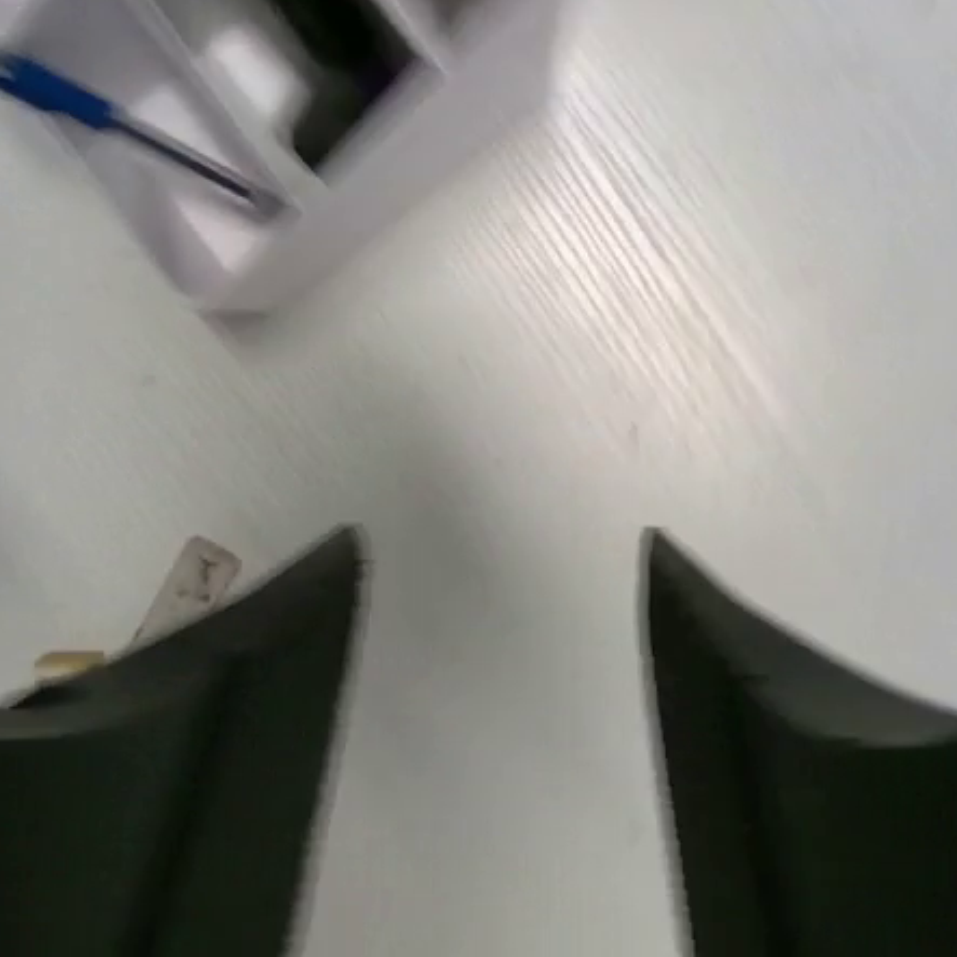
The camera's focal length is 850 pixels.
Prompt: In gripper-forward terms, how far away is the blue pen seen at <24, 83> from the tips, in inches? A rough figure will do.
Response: 6

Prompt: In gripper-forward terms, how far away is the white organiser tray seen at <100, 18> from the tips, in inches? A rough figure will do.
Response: 8

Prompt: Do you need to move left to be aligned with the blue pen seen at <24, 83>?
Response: yes

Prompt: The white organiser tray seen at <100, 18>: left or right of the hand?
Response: left

